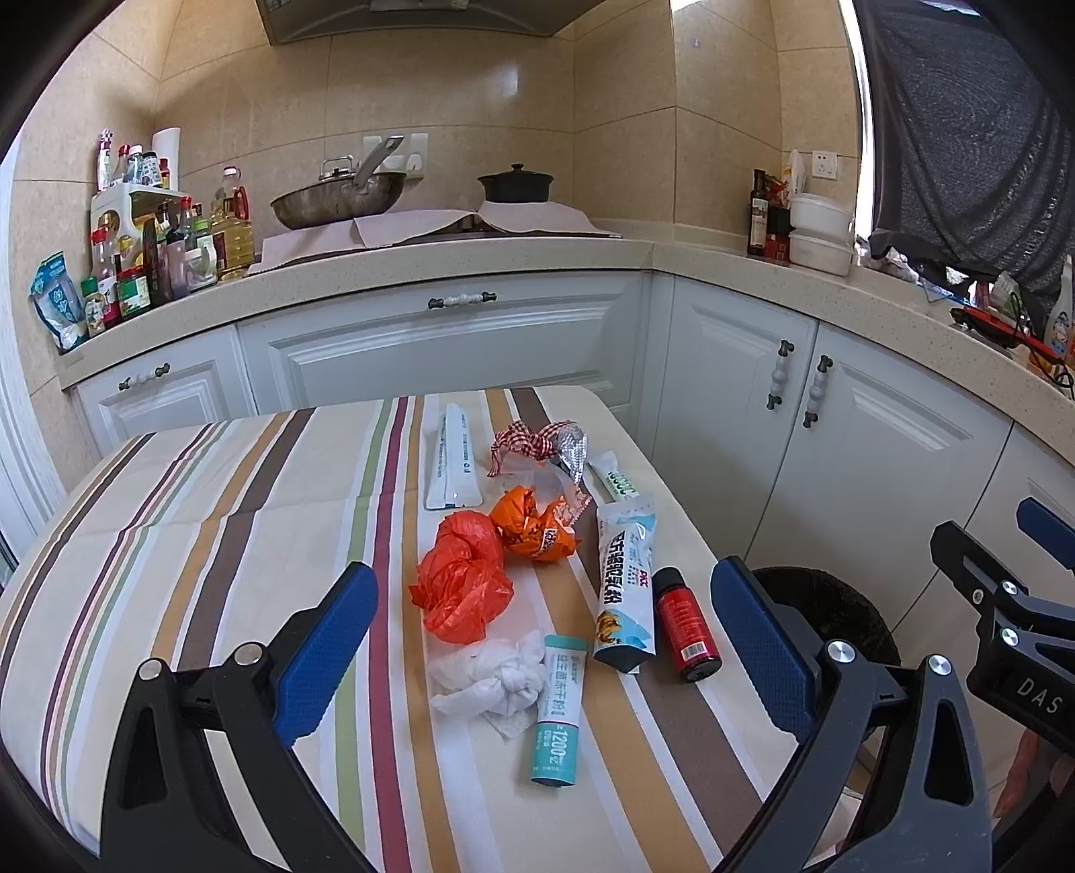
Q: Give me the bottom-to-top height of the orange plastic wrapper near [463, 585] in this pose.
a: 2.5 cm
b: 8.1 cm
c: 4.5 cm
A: c: 4.5 cm
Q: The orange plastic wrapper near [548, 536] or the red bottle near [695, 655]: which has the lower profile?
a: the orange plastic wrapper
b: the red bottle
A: b: the red bottle
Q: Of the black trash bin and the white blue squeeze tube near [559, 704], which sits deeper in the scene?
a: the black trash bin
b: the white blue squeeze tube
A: a: the black trash bin
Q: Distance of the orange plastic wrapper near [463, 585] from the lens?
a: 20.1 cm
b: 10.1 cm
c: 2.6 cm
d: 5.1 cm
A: a: 20.1 cm
